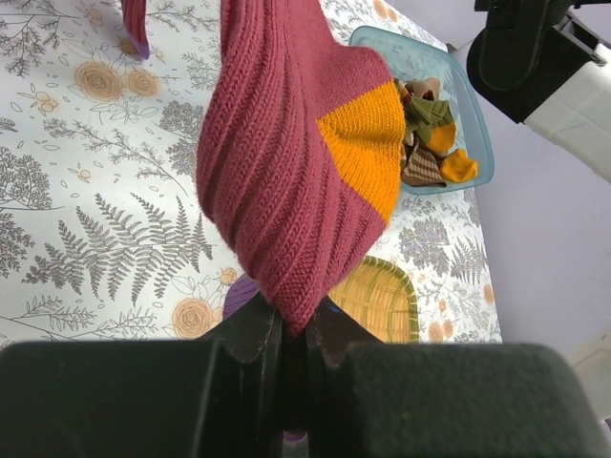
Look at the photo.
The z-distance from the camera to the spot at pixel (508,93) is 26.2 centimeters.
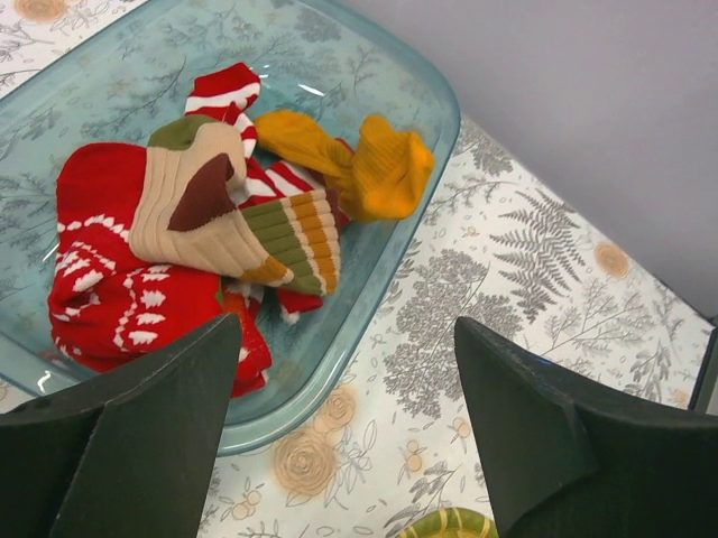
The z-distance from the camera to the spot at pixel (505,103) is 47.9 centimeters.
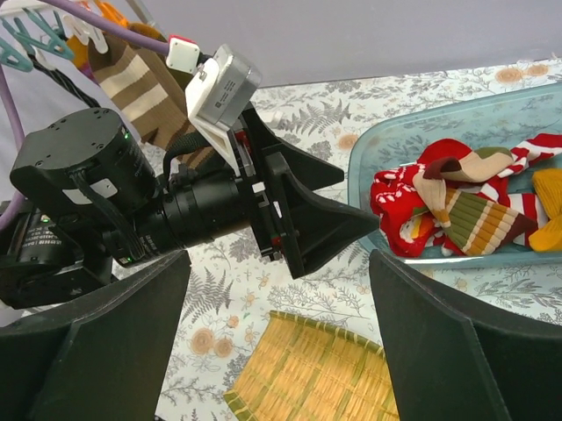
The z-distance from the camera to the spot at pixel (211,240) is 27.0 centimeters.
